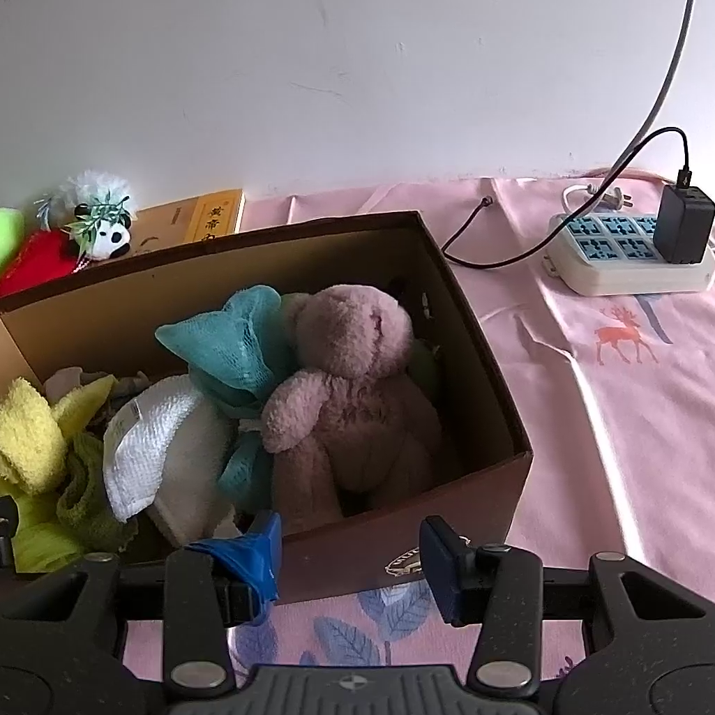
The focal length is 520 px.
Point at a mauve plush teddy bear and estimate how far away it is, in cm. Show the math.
Position in the image: (349, 422)
Edge pixels: (315, 294), (363, 493)
Size in pixels = √((363 - 315)² + (493 - 294)²) = 205 px
Physical size ≈ 10.7 cm
Distance = focal length · physical size / size in pixels = 520 · 10.7 / 205 = 27.1 cm
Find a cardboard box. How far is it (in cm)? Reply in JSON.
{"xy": [97, 318], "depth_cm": 34.6}
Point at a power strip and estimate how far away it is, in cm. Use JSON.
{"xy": [605, 252], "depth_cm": 41.7}
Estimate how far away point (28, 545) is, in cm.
25.2
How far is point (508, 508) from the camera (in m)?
0.23
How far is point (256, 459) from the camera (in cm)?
26.5
